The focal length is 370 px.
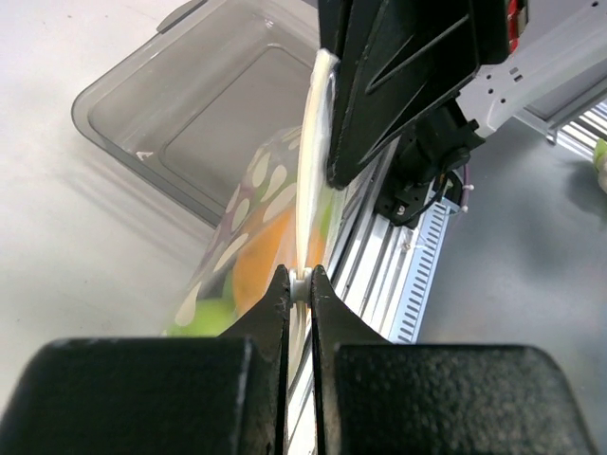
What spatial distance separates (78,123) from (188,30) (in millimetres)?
192

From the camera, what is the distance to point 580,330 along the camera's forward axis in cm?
56.5

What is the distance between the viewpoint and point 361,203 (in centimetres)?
53.9

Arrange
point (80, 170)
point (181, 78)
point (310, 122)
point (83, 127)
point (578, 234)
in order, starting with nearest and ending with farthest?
point (310, 122), point (83, 127), point (80, 170), point (181, 78), point (578, 234)

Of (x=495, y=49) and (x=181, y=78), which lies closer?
(x=495, y=49)

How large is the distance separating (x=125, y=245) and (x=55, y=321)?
0.103m

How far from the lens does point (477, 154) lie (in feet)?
2.110

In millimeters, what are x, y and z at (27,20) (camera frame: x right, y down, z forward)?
(-374, -278, 502)

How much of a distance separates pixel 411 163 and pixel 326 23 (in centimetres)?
43.0

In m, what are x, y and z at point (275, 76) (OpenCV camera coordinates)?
(-0.045, -0.236, 0.584)

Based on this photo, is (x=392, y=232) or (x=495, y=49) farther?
(x=392, y=232)

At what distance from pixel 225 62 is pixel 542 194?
1.924ft

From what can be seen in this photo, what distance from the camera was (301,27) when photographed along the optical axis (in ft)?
2.101

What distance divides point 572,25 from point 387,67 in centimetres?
36.2

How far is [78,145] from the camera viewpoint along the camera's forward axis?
0.456 metres

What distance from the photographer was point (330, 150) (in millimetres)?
137

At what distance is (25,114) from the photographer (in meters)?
0.452

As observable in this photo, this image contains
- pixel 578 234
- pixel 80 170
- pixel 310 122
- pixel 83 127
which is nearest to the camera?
pixel 310 122

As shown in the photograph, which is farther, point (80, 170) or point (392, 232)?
point (392, 232)

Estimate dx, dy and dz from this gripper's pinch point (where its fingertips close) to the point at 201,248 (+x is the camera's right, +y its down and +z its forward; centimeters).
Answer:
(-12.2, 1.0, 29.8)

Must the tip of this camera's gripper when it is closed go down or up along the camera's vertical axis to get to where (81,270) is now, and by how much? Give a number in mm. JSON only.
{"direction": "down", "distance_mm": 31}

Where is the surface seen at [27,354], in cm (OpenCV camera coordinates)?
(-27.0, 12.6, 35.8)

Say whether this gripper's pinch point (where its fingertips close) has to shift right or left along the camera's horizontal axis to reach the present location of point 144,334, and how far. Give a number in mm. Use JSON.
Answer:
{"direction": "left", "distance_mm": 170}

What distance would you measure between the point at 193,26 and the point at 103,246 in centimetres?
30.2

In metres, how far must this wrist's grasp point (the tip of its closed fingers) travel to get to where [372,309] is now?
0.353

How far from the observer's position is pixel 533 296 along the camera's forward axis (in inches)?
22.18

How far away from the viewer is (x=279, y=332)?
3.30 inches
